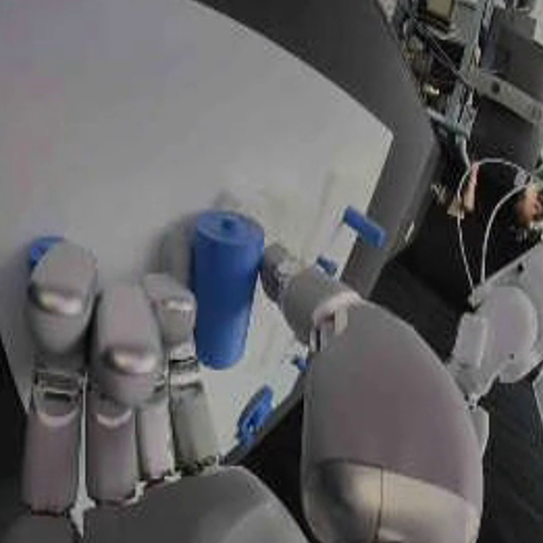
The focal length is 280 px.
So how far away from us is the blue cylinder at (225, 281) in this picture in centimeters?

13.7 centimeters

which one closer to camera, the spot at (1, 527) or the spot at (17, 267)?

the spot at (17, 267)

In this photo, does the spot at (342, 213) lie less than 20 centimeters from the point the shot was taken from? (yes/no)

no

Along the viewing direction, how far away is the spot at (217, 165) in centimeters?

13.3 centimeters

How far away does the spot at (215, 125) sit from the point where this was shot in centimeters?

12.2 centimeters

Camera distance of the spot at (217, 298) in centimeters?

14.1 centimeters

